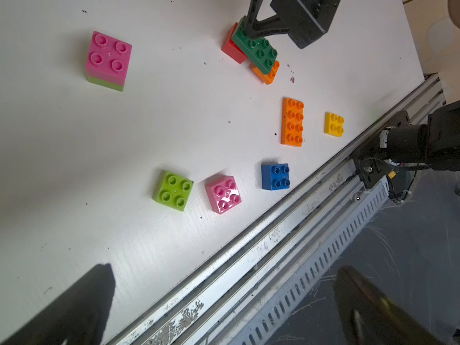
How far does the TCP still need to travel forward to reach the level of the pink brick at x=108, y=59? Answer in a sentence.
Ignoring sideways offset, the pink brick at x=108, y=59 is ahead of the fingertips along the tool axis by 14.5 centimeters.
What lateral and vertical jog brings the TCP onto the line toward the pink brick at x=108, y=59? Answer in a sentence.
To point right at the pink brick at x=108, y=59, I need to shift 9.9 centimeters to the left and 6.3 centimeters up.
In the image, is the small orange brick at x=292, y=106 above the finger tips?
Yes.
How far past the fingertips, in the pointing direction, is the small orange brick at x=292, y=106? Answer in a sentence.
Depth-wise, along the approach, the small orange brick at x=292, y=106 lies in front of the fingers by 25.3 centimeters.
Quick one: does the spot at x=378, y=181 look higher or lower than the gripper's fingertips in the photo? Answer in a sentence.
In the photo, the spot at x=378, y=181 appears higher than the gripper's fingertips.
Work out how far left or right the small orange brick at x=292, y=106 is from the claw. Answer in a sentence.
The left-right offset of the small orange brick at x=292, y=106 with respect to the end effector is 10.0 centimeters to the right.
